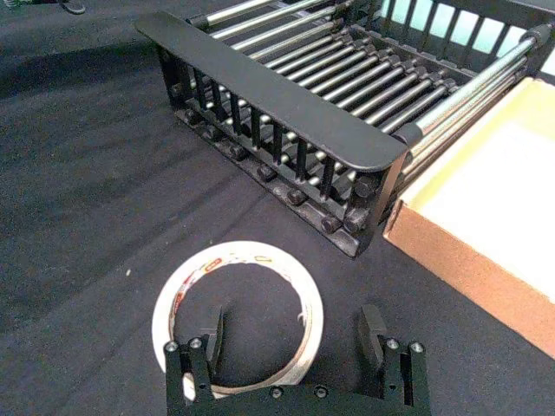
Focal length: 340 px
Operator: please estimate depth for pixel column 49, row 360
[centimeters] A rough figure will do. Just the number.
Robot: 18
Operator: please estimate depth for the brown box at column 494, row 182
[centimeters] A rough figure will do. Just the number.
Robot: 26
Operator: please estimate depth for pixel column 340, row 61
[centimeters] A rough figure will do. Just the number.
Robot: 37
